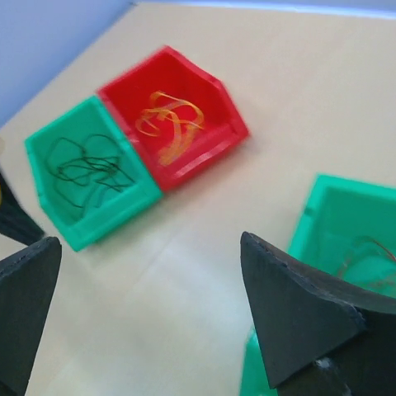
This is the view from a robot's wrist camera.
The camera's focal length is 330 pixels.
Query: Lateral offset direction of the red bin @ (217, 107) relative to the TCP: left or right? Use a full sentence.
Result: For alignment with the red bin @ (217, 107), the direction of travel is right.
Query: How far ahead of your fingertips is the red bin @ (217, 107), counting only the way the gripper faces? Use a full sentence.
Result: Along the gripper's pointing direction, the red bin @ (217, 107) lies ahead of the fingertips by 246 millimetres.
